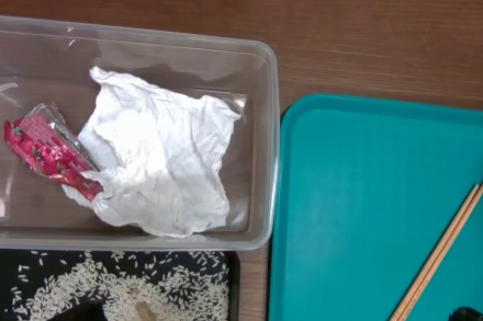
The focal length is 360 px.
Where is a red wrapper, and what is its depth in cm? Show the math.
Pixel: (42, 142)
Opposite edges: (33, 170), (75, 142)
Span in pixels = sqrt((75 - 33)^2 + (170 - 142)^2) = 50 px
True span: about 4.7 cm
Distance = focal length * true span / span in pixels = 360 * 4.7 / 50 = 33.8 cm
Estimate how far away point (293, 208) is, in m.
0.406
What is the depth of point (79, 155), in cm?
35.1
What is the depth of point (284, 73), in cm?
42.3
